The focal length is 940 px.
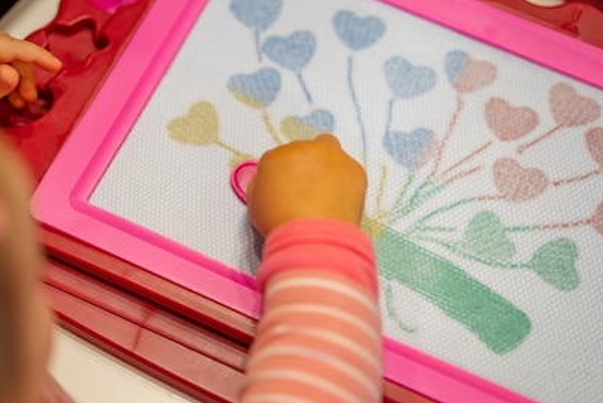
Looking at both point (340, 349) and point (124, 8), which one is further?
point (124, 8)

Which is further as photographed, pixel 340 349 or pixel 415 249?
pixel 415 249

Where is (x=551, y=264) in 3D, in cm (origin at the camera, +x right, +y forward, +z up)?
(15, 56, -4)

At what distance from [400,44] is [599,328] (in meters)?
0.22

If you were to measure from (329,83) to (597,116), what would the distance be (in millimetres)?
172

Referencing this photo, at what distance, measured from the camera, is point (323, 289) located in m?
0.46

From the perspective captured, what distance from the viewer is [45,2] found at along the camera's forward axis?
0.65 meters

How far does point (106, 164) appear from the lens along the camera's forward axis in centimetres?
57

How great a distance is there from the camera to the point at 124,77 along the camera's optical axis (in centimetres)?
60

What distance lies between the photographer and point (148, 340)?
535 mm

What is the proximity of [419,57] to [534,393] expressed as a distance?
23 cm

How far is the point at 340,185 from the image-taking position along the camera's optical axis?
52 cm

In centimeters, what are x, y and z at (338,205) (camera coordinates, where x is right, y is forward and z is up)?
(2, 50, 0)

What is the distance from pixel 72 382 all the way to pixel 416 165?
242 millimetres

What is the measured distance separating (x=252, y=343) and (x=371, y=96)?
182 mm

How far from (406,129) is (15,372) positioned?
1.14ft

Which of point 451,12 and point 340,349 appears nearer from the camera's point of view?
point 340,349

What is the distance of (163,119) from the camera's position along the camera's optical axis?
587 mm

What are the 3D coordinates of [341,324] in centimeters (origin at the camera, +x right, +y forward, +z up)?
(2, 45, -6)

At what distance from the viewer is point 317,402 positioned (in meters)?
0.43

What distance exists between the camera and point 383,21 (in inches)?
24.9
